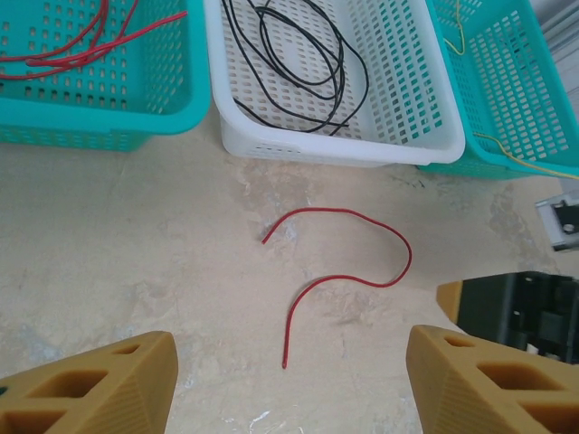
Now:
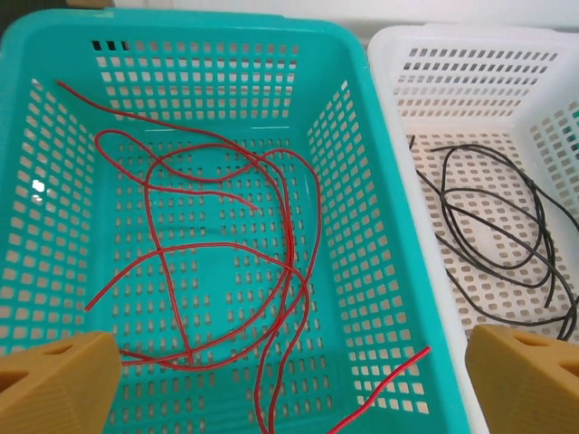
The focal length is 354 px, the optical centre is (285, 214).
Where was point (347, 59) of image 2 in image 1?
out of view
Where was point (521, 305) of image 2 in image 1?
[311, 110]
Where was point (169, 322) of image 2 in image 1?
out of view
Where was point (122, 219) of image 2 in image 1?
out of view
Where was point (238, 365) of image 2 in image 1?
[32, 83]
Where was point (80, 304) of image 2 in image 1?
out of view
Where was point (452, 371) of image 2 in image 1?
[203, 45]
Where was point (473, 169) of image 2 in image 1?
[294, 12]
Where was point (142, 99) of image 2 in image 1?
out of view
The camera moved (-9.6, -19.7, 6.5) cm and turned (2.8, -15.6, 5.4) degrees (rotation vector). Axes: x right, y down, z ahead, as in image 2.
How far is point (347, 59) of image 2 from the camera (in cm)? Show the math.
Same point in image 1: out of view, so can't triangulate
Depth ≈ 29.3 cm
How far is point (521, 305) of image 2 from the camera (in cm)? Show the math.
Same point in image 1: (311, 110)
Lens distortion: small
Without the rotation = (311, 110) rotated by (-2.8, 15.6, -5.4) degrees = (401, 117)
Parallax in y = 117 − 305 = -188 px
Pixels from centre = 117 − 214 = -97 px
Depth = (focal length × move down − pixels from centre × move ahead) / parallax = (354 × (-19.7) − (-97) × 6.5) / (-188) = (-6973.8 − (-630.5)) / (-188) = -6343.3 / (-188) = 33.7 cm
